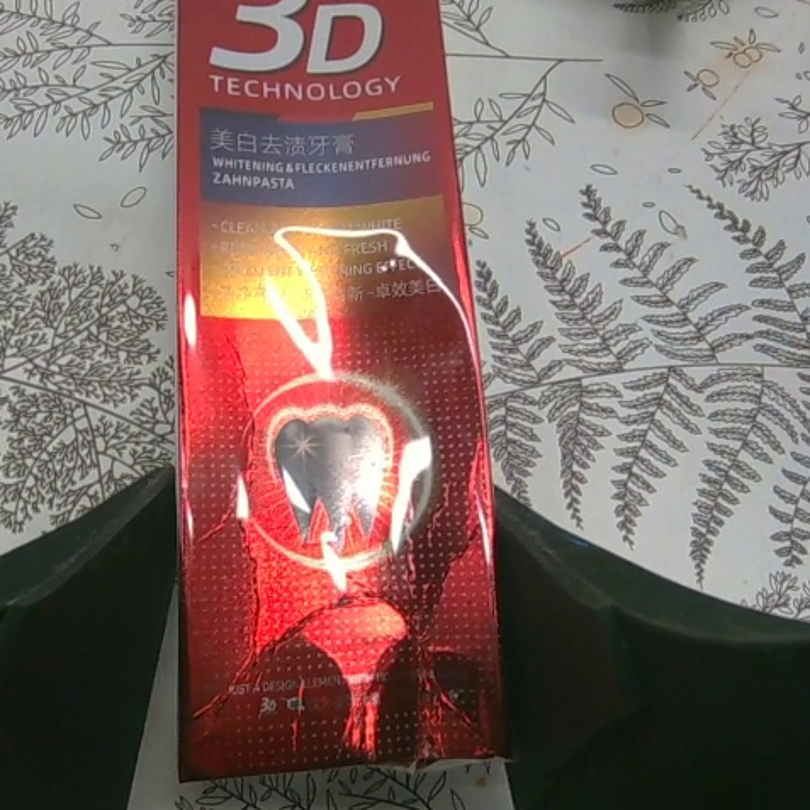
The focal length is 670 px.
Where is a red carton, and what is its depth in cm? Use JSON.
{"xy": [340, 641], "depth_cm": 10.7}
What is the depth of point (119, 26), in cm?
18.2
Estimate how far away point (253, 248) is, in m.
0.124
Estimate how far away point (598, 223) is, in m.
0.174
